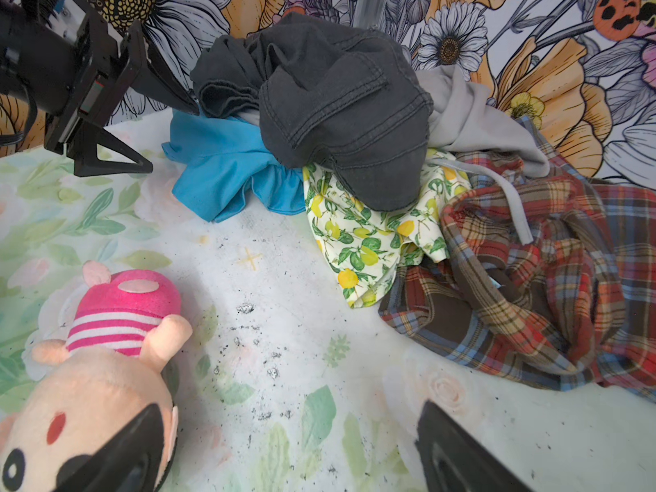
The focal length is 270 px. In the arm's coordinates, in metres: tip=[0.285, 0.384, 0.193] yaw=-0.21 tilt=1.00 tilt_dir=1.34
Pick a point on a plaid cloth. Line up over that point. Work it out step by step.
Plaid cloth: pixel (564, 311)
Spot straight below the gripper: (282, 427)
Offset right in the image ≈ 0.247 m
Offset up in the image ≈ 0.081 m
Image right, in the arm's axes = (cos(yaw), sin(yaw)) = (cos(-0.21), sin(-0.21)) = (0.978, -0.208)
Image up, in the arm's axes = (-sin(yaw), cos(yaw)) = (0.208, 0.978)
Move = offset right × image right + offset up × image up = 0.247 × (0.978, -0.208) + 0.081 × (0.208, 0.978) = (0.258, 0.028) m
Target = tip + move = (0.285, 0.384) + (0.258, 0.028) = (0.543, 0.412) m
Distance to move = √(0.258² + 0.028²) = 0.260 m
Lined up to begin with (within 0.02 m)? 0.260 ≥ 0.02, so no
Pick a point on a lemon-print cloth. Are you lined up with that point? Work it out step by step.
Lemon-print cloth: pixel (367, 240)
Spot straight below the gripper: (282, 427)
Offset right in the image ≈ 0.102 m
Offset up in the image ≈ 0.186 m
Image right, in the arm's axes = (cos(yaw), sin(yaw)) = (cos(-0.21), sin(-0.21)) = (0.978, -0.208)
Image up, in the arm's axes = (-sin(yaw), cos(yaw)) = (0.208, 0.978)
Move = offset right × image right + offset up × image up = 0.102 × (0.978, -0.208) + 0.186 × (0.208, 0.978) = (0.138, 0.161) m
Target = tip + move = (0.285, 0.384) + (0.138, 0.161) = (0.423, 0.545) m
Distance to move = √(0.138² + 0.161²) = 0.212 m
Lined up (within 0.02 m)? 0.212 ≥ 0.02, so no
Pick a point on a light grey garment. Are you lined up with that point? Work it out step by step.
Light grey garment: pixel (468, 125)
Spot straight below the gripper: (282, 427)
Offset right in the image ≈ 0.215 m
Offset up in the image ≈ 0.284 m
Image right, in the arm's axes = (cos(yaw), sin(yaw)) = (cos(-0.21), sin(-0.21)) = (0.978, -0.208)
Image up, in the arm's axes = (-sin(yaw), cos(yaw)) = (0.208, 0.978)
Move = offset right × image right + offset up × image up = 0.215 × (0.978, -0.208) + 0.284 × (0.208, 0.978) = (0.269, 0.233) m
Target = tip + move = (0.285, 0.384) + (0.269, 0.233) = (0.554, 0.617) m
Distance to move = √(0.269² + 0.233²) = 0.356 m
Lined up (within 0.02 m)? 0.356 ≥ 0.02, so no
